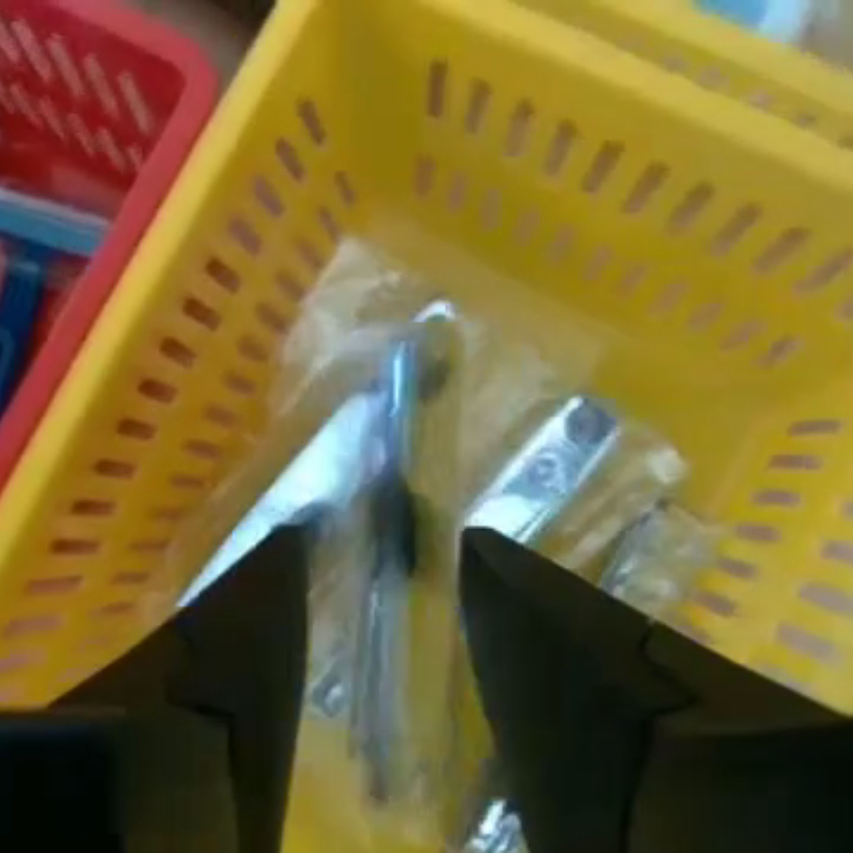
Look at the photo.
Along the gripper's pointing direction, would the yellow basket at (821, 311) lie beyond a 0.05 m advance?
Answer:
No
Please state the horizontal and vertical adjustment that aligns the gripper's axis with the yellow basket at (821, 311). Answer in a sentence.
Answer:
Aiming the tool tip at the yellow basket at (821, 311) without moving forward requires 0.068 m to the right and 0.033 m up.
